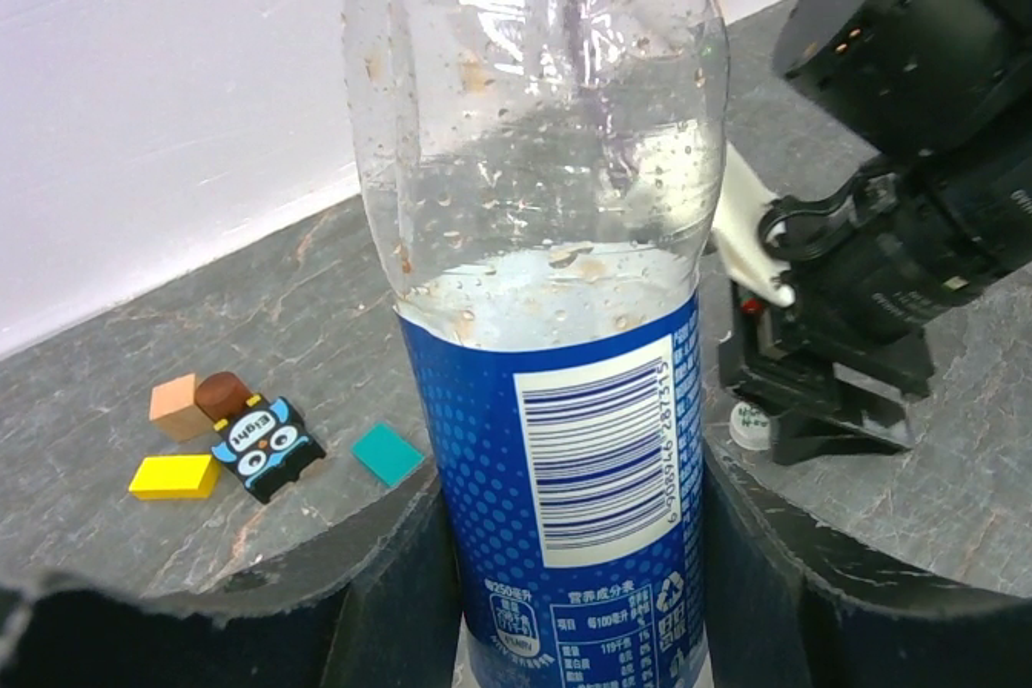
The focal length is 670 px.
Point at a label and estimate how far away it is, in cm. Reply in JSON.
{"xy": [562, 423], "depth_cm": 9.1}
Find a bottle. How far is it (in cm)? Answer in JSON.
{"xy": [536, 108], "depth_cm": 8.4}
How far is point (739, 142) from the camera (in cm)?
56.3
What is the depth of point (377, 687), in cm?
7.5
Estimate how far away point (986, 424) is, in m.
0.36
